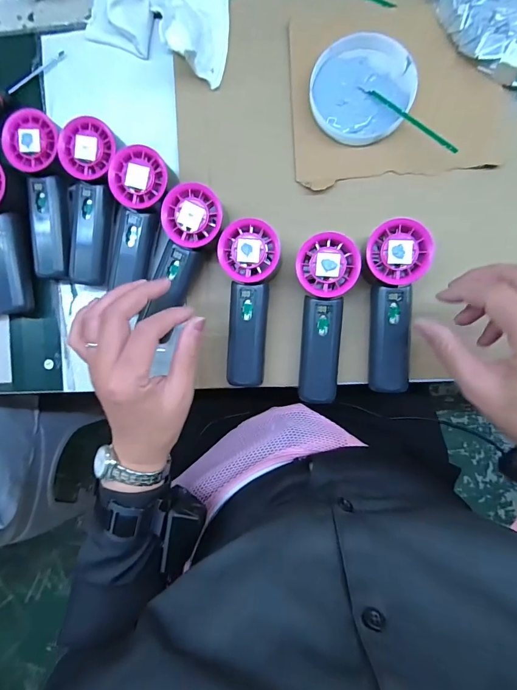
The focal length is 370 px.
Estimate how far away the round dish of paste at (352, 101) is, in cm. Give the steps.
Edges: (364, 31), (364, 146)
Actual size ~ 11.4 cm
Apparent size = 146 - 31 = 115 px
Depth = focal length * actual size / apparent size = 370 * 11.4 / 115 = 36.7 cm
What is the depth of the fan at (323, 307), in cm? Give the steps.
Edges: (328, 231), (328, 402)
Actual size ~ 16.6 cm
Apparent size = 402 - 231 = 171 px
Depth = focal length * actual size / apparent size = 370 * 16.6 / 171 = 35.9 cm
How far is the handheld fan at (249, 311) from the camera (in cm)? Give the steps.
Edges: (248, 218), (248, 387)
Actual size ~ 16.6 cm
Apparent size = 387 - 218 = 169 px
Depth = focal length * actual size / apparent size = 370 * 16.6 / 169 = 36.3 cm
